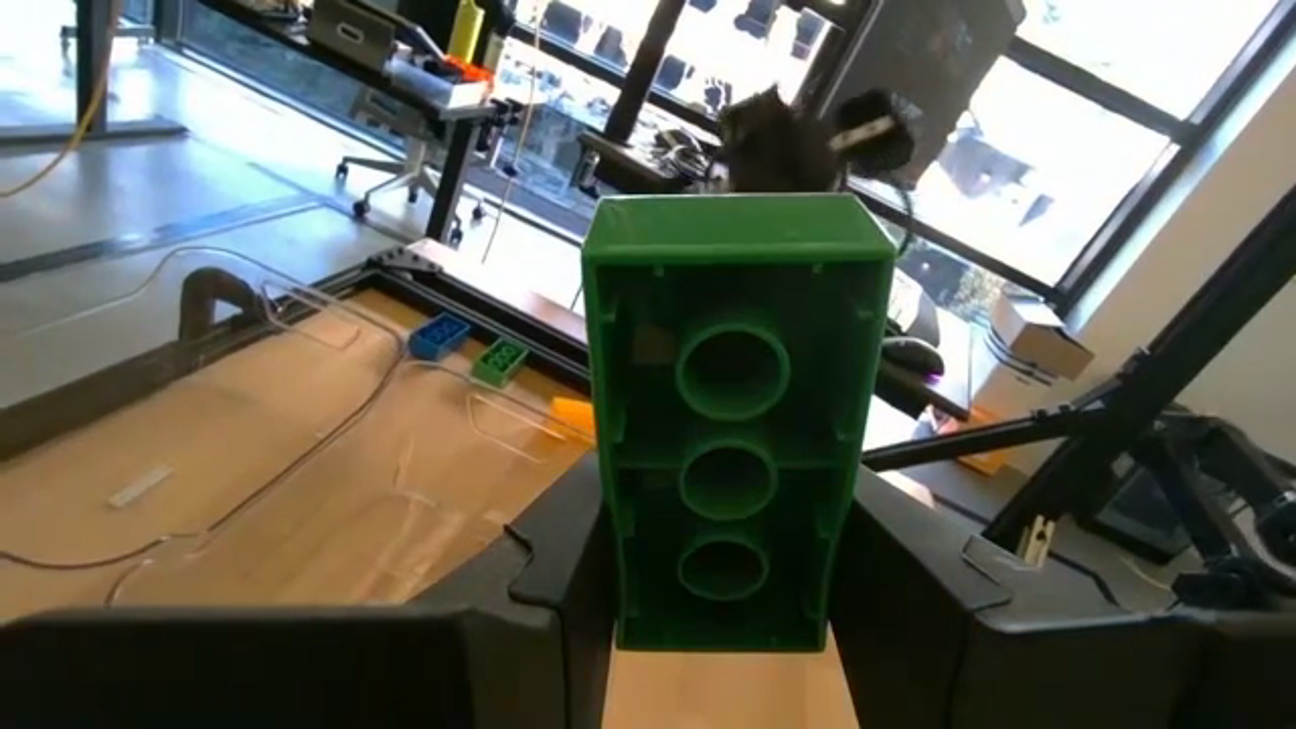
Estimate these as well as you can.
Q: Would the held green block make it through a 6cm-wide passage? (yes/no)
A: yes
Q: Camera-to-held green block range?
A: About 7.5cm from the camera.
